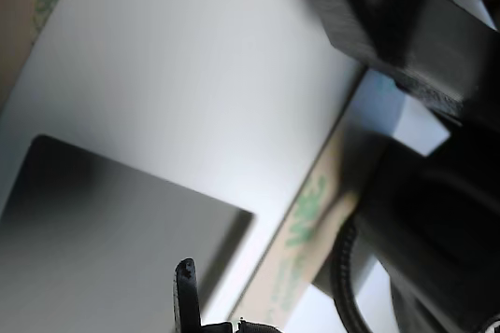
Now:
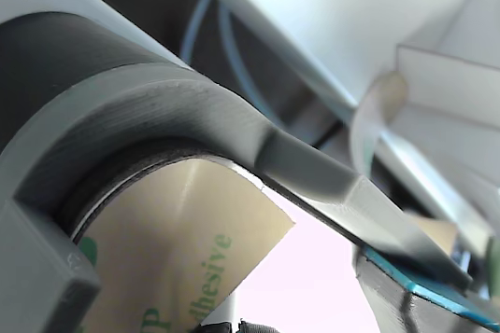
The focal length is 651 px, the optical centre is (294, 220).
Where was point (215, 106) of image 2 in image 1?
out of view
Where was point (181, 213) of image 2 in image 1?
out of view
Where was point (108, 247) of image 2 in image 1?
out of view
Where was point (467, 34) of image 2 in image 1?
out of view
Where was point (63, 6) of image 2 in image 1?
out of view
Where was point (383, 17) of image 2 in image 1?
out of view
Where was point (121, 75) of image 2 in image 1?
out of view
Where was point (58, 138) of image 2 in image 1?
out of view
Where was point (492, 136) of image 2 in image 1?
out of view
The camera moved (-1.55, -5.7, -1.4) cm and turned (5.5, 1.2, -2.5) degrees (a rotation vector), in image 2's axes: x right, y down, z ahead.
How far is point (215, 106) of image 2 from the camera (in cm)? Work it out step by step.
In image 1: out of view, so can't triangulate
Depth by eye ≈ 11.0 cm
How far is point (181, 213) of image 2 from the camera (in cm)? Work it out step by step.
In image 1: out of view, so can't triangulate
Depth by eye ≈ 10.6 cm
